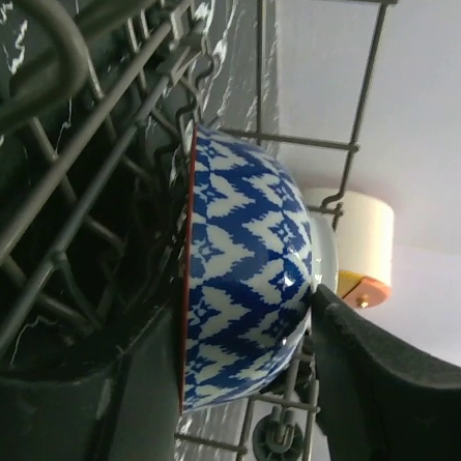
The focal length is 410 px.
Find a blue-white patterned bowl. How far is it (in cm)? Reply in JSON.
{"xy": [248, 274], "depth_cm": 12.1}
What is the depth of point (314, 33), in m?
0.471
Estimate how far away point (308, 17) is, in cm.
45.1
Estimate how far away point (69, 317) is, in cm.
13.1
